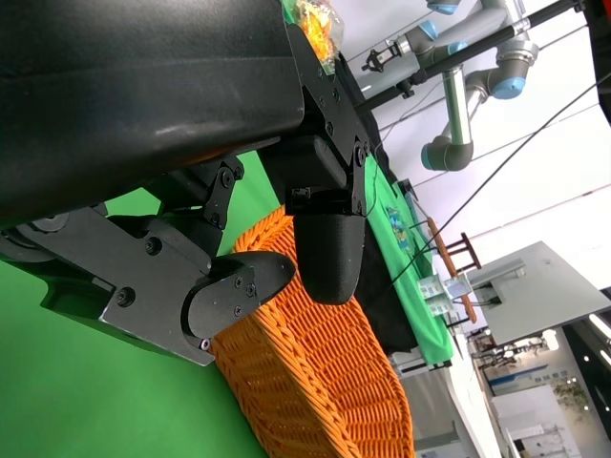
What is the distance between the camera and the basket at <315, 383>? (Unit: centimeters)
Approximately 27 centimeters.
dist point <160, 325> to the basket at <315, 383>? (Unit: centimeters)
Approximately 20 centimeters.
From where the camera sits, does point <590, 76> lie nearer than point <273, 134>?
No.
